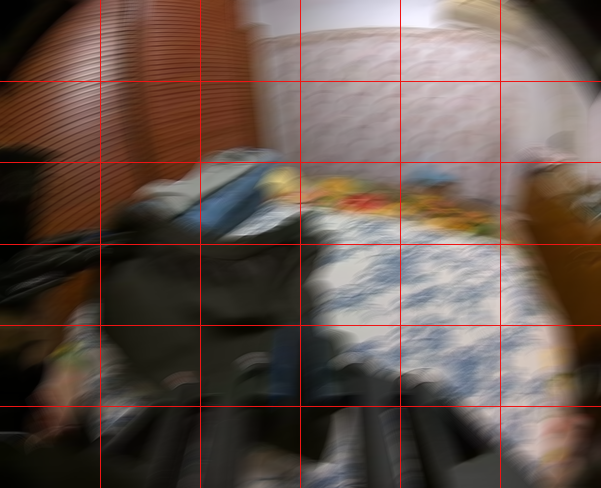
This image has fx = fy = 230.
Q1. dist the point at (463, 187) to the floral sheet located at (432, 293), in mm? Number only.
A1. 1870

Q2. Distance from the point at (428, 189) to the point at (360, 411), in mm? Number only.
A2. 1816

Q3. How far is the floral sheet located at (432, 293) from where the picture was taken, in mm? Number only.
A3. 245

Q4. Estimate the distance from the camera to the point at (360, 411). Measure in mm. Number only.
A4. 51

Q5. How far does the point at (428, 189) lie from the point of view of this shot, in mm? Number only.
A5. 1494

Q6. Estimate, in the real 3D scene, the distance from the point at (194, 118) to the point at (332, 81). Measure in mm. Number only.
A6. 1379

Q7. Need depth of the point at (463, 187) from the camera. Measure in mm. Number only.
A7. 1520

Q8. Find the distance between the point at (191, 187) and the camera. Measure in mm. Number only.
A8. 362

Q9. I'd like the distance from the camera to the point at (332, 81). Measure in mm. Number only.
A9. 1559

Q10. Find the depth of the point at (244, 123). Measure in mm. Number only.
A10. 1120

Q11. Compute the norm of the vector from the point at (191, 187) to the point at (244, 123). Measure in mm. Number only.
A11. 986

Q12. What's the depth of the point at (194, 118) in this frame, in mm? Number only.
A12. 827

